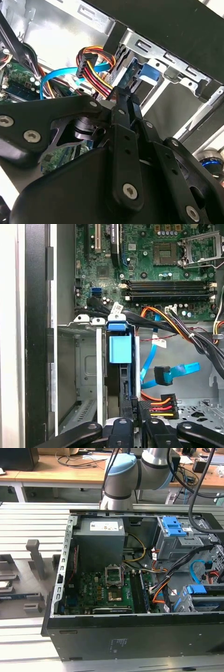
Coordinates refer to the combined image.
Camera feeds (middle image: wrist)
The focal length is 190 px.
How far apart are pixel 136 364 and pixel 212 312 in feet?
0.68

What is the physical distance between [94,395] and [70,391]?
0.06 metres

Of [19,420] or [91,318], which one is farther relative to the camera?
[19,420]

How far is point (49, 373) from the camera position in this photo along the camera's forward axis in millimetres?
171

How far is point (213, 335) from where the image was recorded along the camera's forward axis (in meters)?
0.29

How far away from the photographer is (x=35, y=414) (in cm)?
16.4

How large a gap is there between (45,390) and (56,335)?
50mm

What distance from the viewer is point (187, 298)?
11.78 inches

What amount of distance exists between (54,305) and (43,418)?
3.98 inches

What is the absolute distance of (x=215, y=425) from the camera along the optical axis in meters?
0.23

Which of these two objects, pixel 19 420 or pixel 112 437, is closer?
pixel 112 437

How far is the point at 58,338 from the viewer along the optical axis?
0.826ft

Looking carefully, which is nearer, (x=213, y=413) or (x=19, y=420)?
(x=213, y=413)

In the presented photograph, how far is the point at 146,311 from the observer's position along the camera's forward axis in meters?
0.29

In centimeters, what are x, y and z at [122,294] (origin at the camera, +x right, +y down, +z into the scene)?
(1.8, -6.9, 30.6)

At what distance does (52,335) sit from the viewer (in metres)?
0.17

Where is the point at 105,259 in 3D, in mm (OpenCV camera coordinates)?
(-12, -135, 327)
